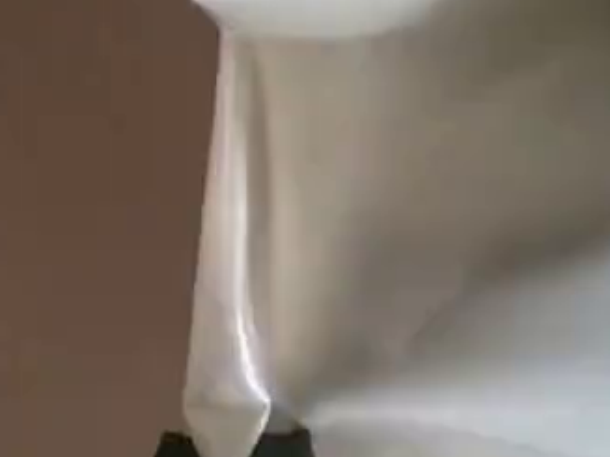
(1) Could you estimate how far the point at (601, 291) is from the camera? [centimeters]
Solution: 15.3 cm
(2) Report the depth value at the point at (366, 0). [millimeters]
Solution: 143 mm
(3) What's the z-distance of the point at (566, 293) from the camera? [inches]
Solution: 6.1 in
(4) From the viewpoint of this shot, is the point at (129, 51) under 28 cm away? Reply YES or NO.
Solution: YES
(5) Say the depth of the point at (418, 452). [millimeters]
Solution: 174 mm
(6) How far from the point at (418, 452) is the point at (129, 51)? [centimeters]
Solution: 11.9 cm
